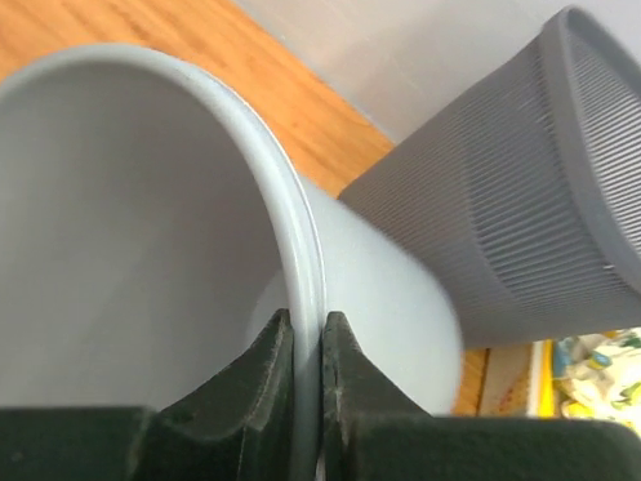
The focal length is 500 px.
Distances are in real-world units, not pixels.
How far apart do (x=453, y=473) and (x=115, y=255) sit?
245 mm

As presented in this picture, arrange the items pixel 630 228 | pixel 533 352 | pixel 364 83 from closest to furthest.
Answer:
pixel 630 228
pixel 533 352
pixel 364 83

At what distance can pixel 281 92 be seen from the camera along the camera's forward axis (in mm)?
602

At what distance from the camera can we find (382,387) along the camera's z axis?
0.289 ft

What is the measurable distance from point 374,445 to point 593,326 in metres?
0.45

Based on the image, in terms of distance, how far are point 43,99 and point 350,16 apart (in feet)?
1.49

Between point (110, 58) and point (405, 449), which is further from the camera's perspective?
point (110, 58)

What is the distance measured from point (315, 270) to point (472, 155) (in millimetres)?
297

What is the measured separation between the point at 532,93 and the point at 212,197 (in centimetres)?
26.5

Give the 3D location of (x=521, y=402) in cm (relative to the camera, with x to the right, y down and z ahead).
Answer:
(21.8, 17.6, 52.9)

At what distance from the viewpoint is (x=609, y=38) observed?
44.1 cm

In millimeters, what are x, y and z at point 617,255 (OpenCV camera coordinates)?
(189, 10, 312)

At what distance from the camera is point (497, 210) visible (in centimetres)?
37.2

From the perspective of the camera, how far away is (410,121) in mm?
669

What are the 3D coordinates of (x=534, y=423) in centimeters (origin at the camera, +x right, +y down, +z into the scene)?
(1.4, 1.2, 3.2)

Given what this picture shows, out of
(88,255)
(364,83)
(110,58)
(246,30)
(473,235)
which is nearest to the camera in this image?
(110,58)

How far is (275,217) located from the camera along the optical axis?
140mm

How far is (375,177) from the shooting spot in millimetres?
533

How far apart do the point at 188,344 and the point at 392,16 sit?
1.524 feet

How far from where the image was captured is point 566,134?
1.076 ft

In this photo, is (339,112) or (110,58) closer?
(110,58)

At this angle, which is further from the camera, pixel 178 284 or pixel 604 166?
pixel 604 166

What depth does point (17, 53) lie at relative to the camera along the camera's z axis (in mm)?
427
